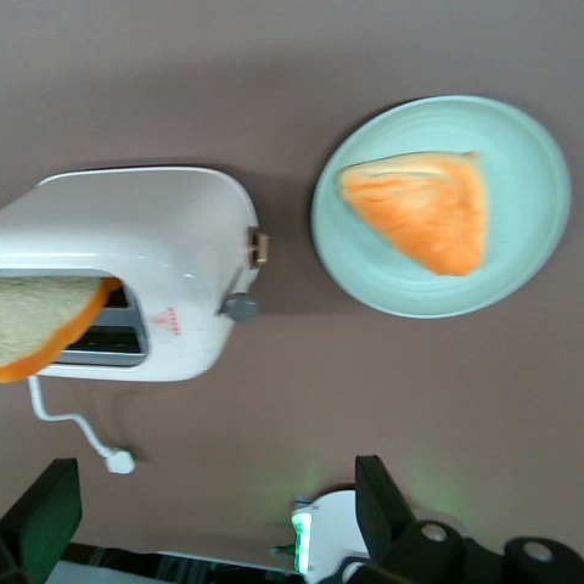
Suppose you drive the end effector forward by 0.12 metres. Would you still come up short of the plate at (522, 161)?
Yes.
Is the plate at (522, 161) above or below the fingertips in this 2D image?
Above.
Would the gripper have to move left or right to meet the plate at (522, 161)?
Right.
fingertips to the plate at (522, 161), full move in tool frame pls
0.225 metres right, 0.130 metres up, 0.235 metres forward.
